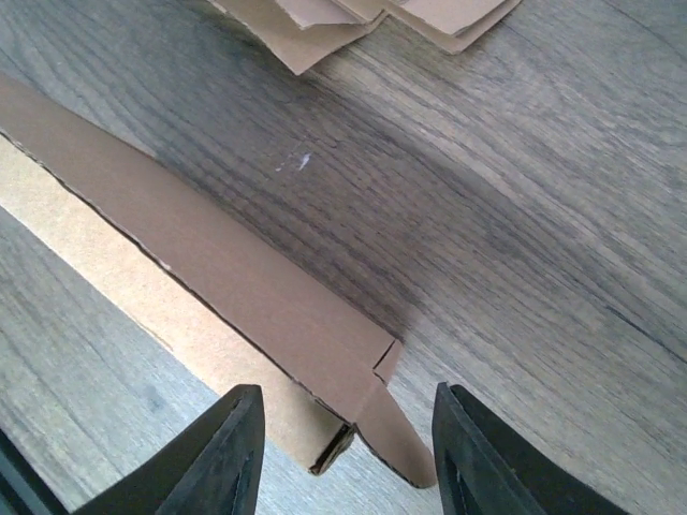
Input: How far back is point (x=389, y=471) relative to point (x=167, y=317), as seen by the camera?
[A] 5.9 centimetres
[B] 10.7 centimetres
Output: B
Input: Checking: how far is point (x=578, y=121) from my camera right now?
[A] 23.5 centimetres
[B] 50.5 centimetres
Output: A
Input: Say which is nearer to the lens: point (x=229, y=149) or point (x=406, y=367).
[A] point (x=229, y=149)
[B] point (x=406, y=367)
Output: B
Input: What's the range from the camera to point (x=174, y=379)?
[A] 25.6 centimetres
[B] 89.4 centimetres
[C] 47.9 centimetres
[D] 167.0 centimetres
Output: A
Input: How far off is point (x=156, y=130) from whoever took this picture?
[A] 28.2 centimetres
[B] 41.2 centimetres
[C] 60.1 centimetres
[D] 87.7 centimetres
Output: A
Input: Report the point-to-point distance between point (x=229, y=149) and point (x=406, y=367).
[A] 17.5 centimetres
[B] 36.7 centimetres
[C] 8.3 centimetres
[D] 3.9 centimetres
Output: A
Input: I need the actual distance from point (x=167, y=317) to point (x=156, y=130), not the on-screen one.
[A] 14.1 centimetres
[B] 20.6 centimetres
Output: B
